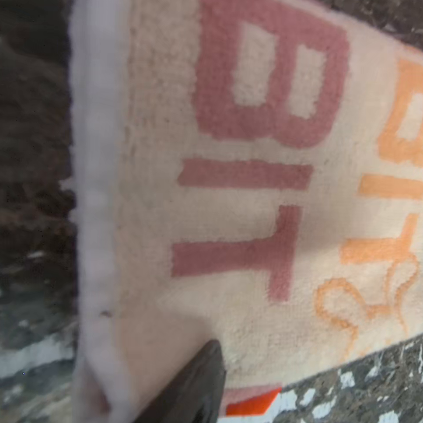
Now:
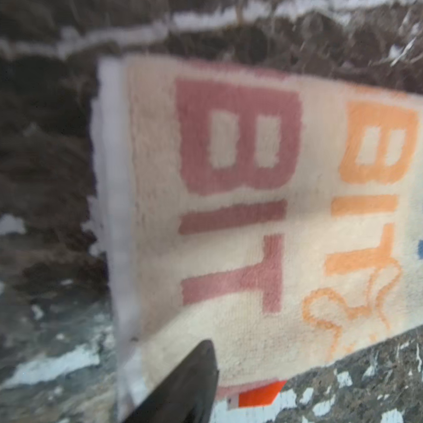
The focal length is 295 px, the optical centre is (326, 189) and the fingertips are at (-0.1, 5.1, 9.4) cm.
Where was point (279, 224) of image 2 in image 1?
[299, 194]
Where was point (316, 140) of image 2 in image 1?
[360, 95]
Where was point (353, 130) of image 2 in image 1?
[400, 92]
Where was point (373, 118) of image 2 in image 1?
[422, 83]
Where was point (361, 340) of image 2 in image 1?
[376, 344]
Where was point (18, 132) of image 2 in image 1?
out of view
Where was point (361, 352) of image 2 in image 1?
[371, 354]
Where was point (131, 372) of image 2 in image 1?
[99, 357]
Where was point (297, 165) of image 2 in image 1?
[335, 123]
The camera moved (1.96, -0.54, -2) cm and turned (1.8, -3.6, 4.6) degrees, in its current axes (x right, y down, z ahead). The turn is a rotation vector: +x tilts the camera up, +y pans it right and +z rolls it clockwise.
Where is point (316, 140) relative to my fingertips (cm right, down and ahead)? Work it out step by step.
Match in image 1: (360, 95)
Lens distortion: small
With the camera's turn undone = (360, 95) rotated by (-1.8, 3.6, -4.6) degrees = (371, 101)
Disparity in x = 371 - 316 = 55 px
Pixels from centre = 371 - 326 = 45 px
Depth = (focal length × move right - pixels from centre × move ahead) / disparity = (295 × 1.96 - 45 × (-2)) / 55 = (578.2 - (-90)) / 55 = 668.2 / 55 = 12.1 cm
Right of the camera = (x - centre x) × depth / focal length = (316 - 326) × 12.1 / 295 = -0.4 cm
Down from the camera = (y - centre y) × depth / focal length = (140 - 189) × 12.1 / 295 = -2.0 cm
From the fingertips = (right, down, depth) - fingertips = (-0.4, -2.0, 12.1) - (-0.1, 5.1, 9.4) = (-0.3, -7.1, 2.7) cm
Between the fingers? no
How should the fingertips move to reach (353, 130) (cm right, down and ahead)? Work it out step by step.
Match in image 1: (400, 92)
Lens distortion: small
With the camera's turn undone = (400, 92) rotated by (-1.8, 3.6, -4.6) degrees = (411, 94)
Disparity in x = 411 - 353 = 58 px
Pixels from centre = 411 - 326 = 85 px
Depth = (focal length × move right - pixels from centre × move ahead) / disparity = (295 × 1.96 - 85 × (-2)) / 58 = (578.2 - (-170)) / 58 = 748.2 / 58 = 12.9 cm
Right of the camera ≈ 1.2 cm
Down from the camera ≈ -2.4 cm
From the fingertips = (right, down, depth) - fingertips = (1.2, -2.4, 12.9) - (-0.1, 5.1, 9.4) = (1.3, -7.5, 3.5) cm
Between the fingers? no
